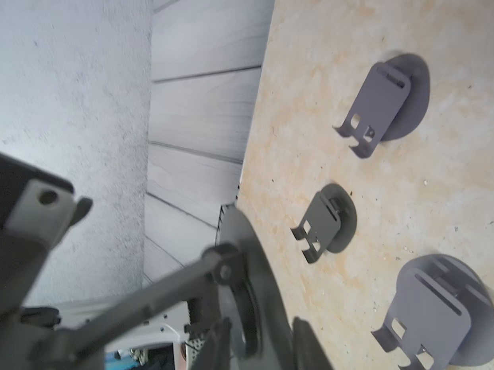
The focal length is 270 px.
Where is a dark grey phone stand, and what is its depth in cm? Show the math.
Location: (443, 309)
Endpoints: (379, 344), (487, 293)
Apparent span = sqrt((487 - 379)^2 + (344 - 293)^2) = 119 px
Physical span: about 10.3 cm
Distance from the camera = focal length * physical span / apparent span = 270 * 10.3 / 119 = 23.4 cm
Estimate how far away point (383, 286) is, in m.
0.286
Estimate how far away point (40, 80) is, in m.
0.491
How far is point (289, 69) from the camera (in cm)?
46.4
